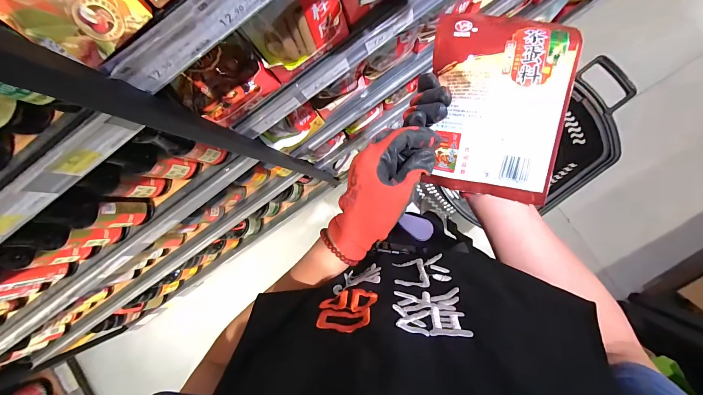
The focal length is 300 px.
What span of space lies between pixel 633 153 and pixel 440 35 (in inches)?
65.11

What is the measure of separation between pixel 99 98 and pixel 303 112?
0.433 meters

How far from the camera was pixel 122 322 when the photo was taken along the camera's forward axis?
1.138 metres

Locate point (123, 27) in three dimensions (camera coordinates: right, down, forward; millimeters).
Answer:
(-190, -141, 250)

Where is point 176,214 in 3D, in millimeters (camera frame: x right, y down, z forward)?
(-351, 35, 601)

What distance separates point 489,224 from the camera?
31.7cm

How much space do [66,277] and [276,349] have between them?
2.131ft

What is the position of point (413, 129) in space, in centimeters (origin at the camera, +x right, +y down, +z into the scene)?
(6.2, -6.7, 29.7)

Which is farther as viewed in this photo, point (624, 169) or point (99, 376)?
point (624, 169)

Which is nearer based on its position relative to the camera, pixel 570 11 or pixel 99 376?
pixel 570 11

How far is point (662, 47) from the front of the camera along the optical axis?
4.082ft

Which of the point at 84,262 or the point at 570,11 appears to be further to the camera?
the point at 570,11

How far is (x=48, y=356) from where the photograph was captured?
93.6 centimetres

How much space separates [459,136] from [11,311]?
90.1cm

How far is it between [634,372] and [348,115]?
66.6 cm

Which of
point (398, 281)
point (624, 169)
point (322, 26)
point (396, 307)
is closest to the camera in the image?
point (396, 307)

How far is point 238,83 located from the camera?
46.2 centimetres

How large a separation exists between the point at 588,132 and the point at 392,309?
98.6 cm

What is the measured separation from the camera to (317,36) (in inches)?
16.84

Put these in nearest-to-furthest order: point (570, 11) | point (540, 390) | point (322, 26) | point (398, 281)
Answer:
point (540, 390) < point (398, 281) < point (322, 26) < point (570, 11)

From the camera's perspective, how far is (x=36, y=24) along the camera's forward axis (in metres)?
0.229

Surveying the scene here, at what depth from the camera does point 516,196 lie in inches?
11.98

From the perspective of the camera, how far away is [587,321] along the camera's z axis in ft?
0.703
